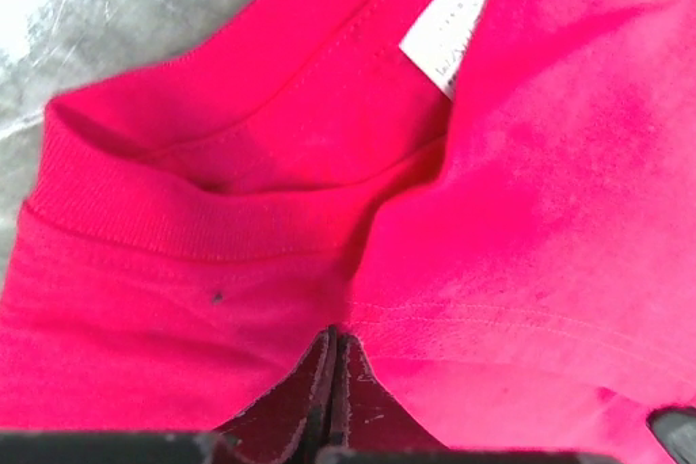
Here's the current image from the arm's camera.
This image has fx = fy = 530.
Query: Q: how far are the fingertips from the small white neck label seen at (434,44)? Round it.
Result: 8 centimetres
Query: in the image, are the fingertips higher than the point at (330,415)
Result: yes
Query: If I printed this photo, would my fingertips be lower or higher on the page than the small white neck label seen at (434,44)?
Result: lower
